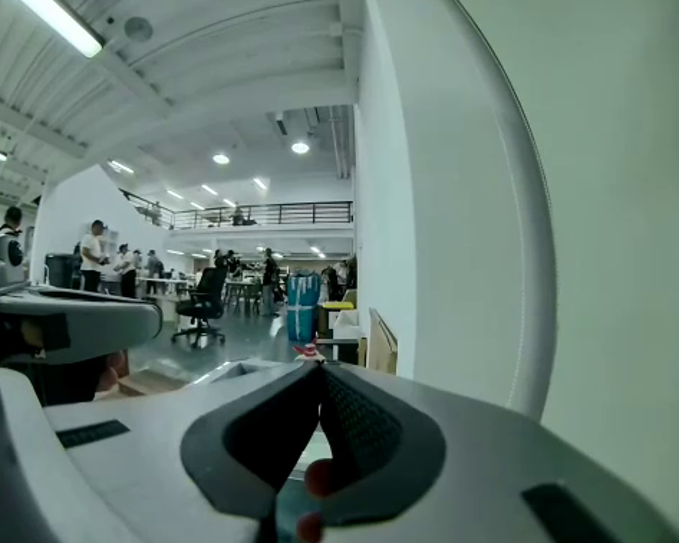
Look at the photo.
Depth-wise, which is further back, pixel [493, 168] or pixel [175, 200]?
pixel [175, 200]

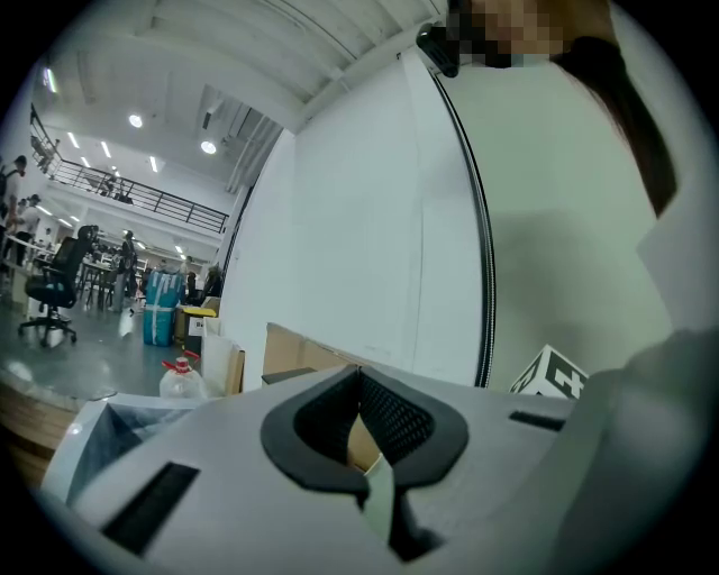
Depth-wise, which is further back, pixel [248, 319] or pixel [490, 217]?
pixel [248, 319]

